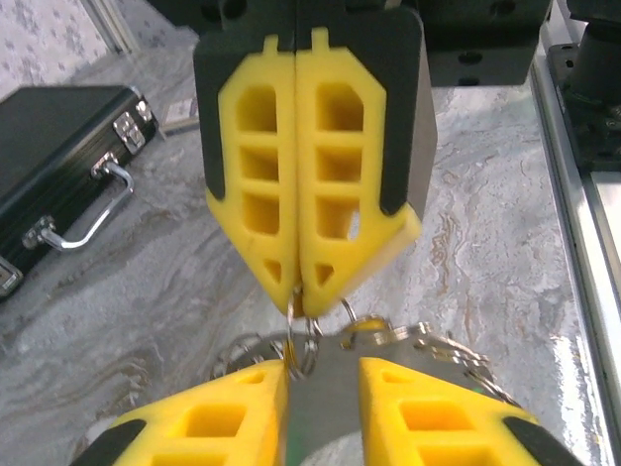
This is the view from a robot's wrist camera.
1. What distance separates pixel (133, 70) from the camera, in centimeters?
Looks like 64.5 cm.
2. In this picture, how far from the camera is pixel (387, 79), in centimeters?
The camera is 7.6 cm from pixel (387, 79).
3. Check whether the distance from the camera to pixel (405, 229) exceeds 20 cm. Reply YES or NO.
NO.
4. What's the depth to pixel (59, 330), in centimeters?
It's about 31.5 cm away.
